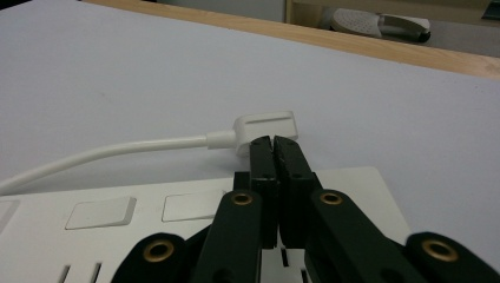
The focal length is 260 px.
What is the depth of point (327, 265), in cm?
6.5
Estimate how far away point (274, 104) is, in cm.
21.3
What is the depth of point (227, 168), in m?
0.17
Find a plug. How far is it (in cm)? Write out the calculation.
Position in the image: (265, 126)
Endpoints: (208, 147), (293, 120)
Size in pixels = sqrt((293 - 208)^2 + (147 - 120)^2) = 89 px
Actual size ≈ 5.2 cm
Distance = focal length * actual size / size in pixels = 260 * 5.2 / 89 = 15.2 cm
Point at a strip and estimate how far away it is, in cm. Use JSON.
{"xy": [118, 218], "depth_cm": 11.5}
